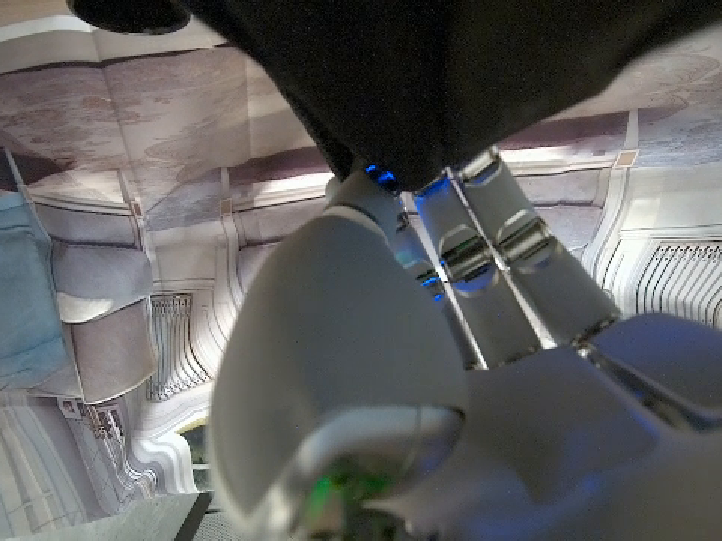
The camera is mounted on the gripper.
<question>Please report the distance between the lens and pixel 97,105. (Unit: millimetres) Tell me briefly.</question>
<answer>From the lens, pixel 97,105 is about 557 millimetres away.</answer>
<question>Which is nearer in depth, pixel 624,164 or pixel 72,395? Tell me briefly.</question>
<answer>Looking at pixel 624,164 and pixel 72,395, what sits nearer the lens is pixel 624,164.</answer>
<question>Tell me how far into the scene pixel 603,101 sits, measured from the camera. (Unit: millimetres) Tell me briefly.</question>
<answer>Pixel 603,101 has a depth from the camera of 447 millimetres.</answer>
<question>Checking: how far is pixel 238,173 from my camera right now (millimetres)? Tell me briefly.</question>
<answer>Seen from the camera, pixel 238,173 lies at a depth of 538 millimetres.</answer>
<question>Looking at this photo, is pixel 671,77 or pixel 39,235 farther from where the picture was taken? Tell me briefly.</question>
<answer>Of pixel 671,77 and pixel 39,235, the one farther from the camera is pixel 39,235.</answer>
